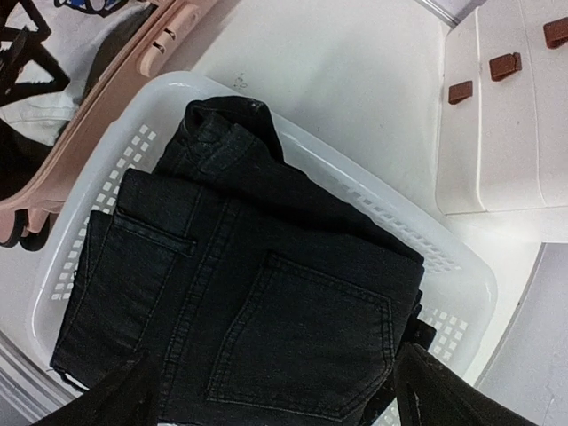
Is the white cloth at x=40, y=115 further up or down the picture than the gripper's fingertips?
Up

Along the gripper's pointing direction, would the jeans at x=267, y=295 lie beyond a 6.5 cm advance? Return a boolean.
True

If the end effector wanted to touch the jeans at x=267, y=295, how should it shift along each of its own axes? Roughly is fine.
1 cm to the left / 5 cm down / 10 cm forward

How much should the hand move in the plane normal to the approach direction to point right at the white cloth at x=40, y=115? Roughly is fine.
26 cm to the left / 7 cm up

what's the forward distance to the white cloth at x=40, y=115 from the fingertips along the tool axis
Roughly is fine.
21 cm

